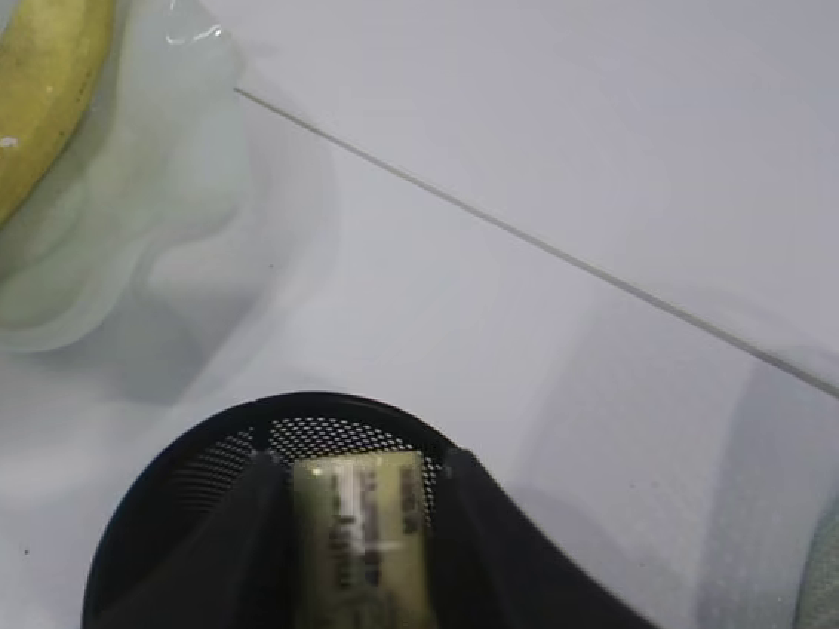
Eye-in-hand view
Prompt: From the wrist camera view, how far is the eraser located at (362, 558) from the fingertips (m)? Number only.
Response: 0.016

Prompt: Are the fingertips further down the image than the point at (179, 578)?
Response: no

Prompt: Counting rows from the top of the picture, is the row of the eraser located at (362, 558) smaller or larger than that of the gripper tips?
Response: larger

